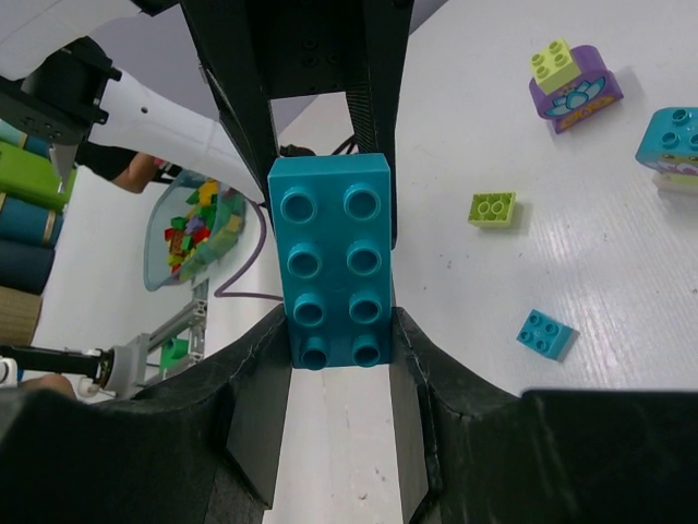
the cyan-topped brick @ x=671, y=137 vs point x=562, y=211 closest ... the cyan-topped brick @ x=671, y=137
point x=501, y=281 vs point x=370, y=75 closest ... point x=370, y=75
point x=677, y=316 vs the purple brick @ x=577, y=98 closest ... point x=677, y=316
